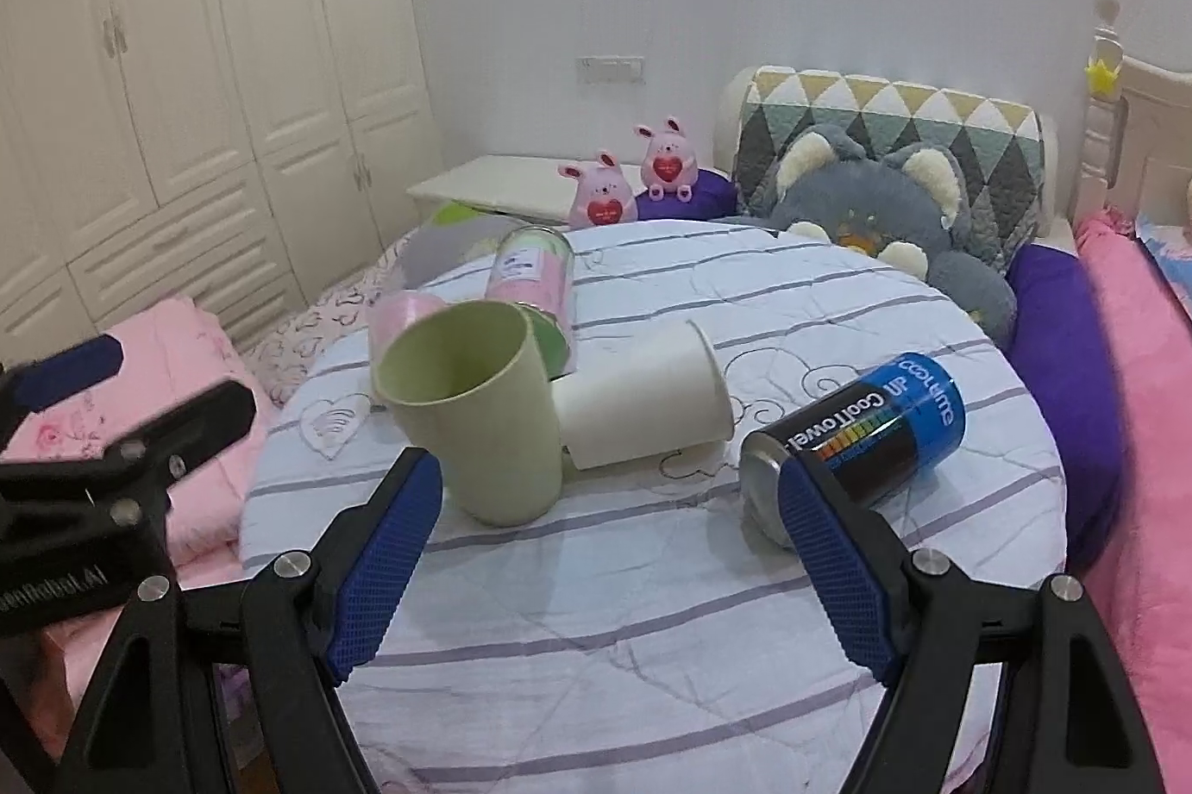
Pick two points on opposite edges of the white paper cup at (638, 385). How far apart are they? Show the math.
Physical size: about 6.4 cm
Edges: (629, 341), (653, 454)
Size in pixels = sqrt((653 - 629)^2 + (454 - 341)^2) = 116 px
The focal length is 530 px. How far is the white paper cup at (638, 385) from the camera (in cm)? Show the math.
Depth = focal length * physical size / size in pixels = 530 * 6.4 / 116 = 29.2 cm
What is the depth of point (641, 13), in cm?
129.1
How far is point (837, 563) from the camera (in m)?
0.083
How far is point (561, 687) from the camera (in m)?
0.188
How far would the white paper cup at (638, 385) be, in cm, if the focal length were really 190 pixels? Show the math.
Depth = focal length * physical size / size in pixels = 190 * 6.4 / 116 = 10.5 cm
